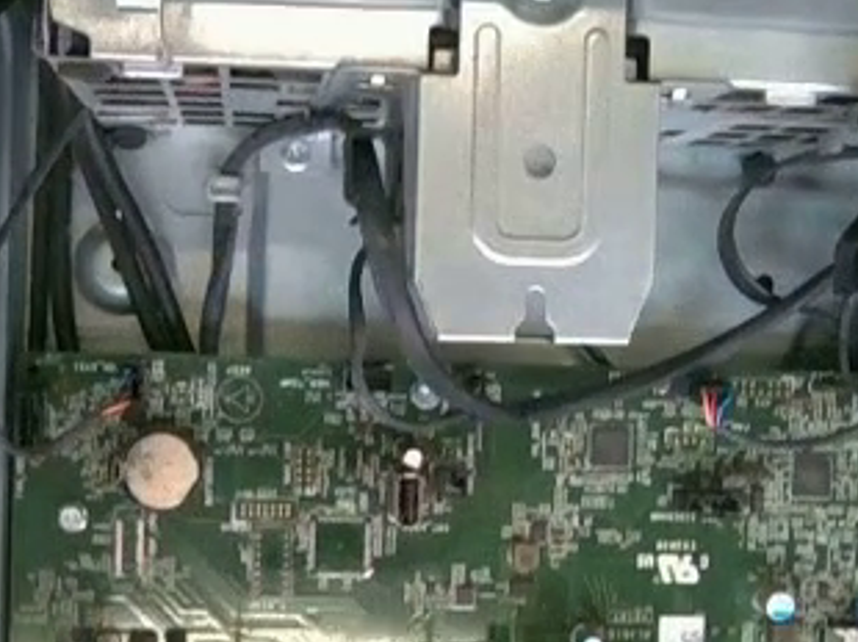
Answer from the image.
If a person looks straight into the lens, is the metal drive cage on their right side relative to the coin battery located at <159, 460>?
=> No
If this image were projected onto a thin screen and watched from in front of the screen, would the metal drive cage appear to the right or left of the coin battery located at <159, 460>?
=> Right
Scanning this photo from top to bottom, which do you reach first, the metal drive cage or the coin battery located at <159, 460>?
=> The metal drive cage
